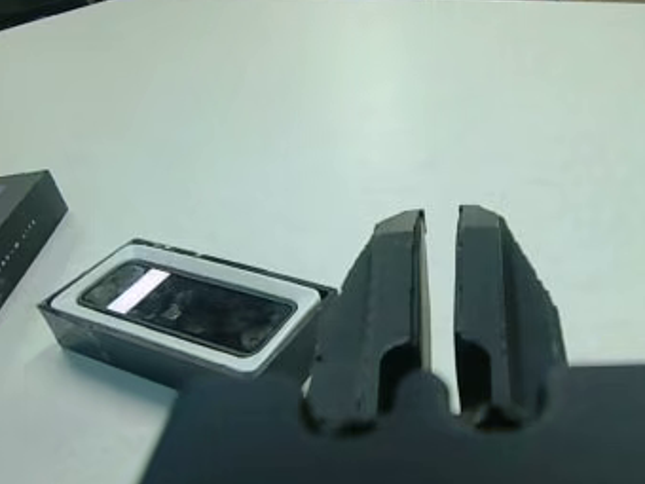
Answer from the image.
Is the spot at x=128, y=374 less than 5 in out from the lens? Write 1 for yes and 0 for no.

0

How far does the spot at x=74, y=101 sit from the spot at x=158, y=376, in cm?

37.7

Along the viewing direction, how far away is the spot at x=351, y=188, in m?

0.320

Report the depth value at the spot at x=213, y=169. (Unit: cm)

36.9

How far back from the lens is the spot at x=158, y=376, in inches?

8.6

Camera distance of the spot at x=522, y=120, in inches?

14.3

